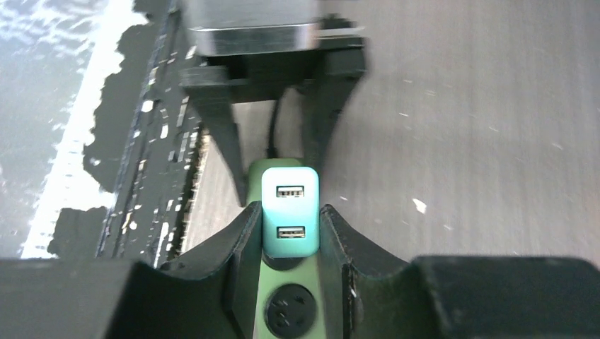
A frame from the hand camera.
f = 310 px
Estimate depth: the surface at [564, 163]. 10.0in
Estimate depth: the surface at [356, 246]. 3.5in
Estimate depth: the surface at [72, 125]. 11.3in
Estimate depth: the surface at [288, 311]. 8.1in
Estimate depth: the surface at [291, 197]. 5.3in
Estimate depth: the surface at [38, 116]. 11.5in
